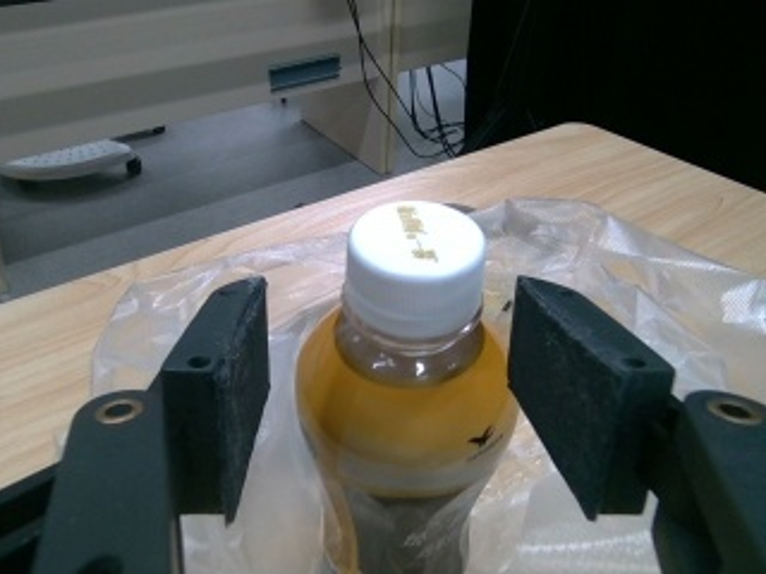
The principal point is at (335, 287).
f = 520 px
Q: What would the coordinates of the bottle be in the camera's reference frame (x right, y down, z forward), in cm?
A: (1.6, 2.7, 11.5)
